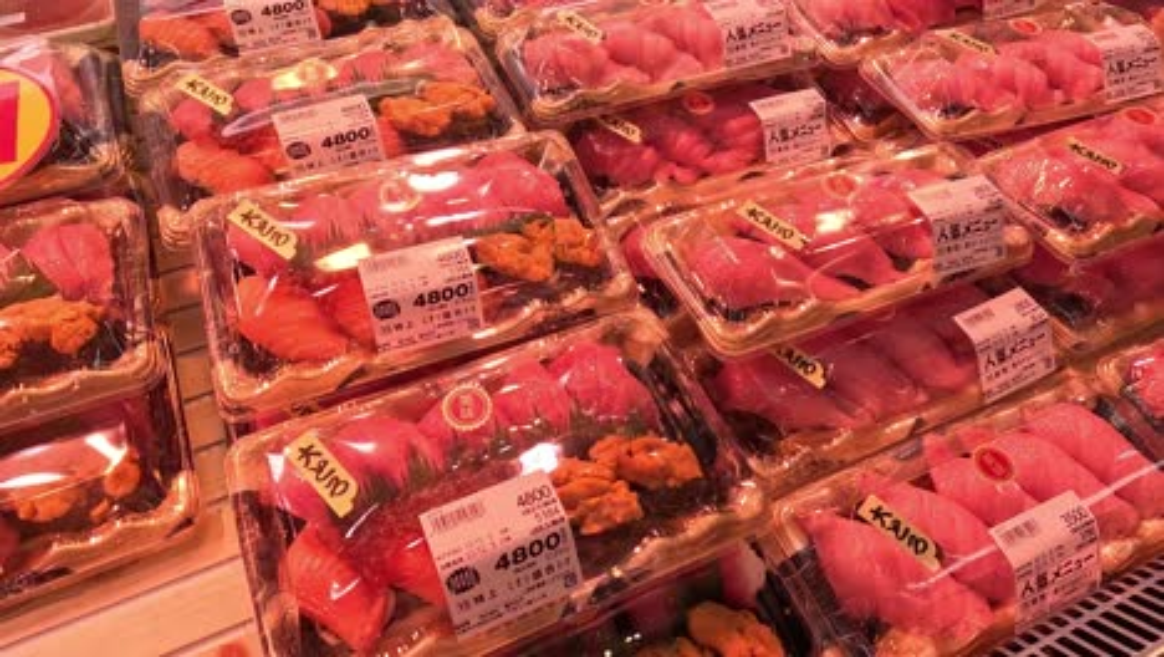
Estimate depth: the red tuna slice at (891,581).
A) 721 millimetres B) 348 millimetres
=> A
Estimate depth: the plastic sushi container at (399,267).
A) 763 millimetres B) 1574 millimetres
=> A
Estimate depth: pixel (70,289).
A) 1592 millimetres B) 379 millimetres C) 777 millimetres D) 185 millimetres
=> C
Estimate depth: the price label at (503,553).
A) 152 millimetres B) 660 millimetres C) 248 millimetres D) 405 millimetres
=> B
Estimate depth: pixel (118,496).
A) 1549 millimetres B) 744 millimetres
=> B
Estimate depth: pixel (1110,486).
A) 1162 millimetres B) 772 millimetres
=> B
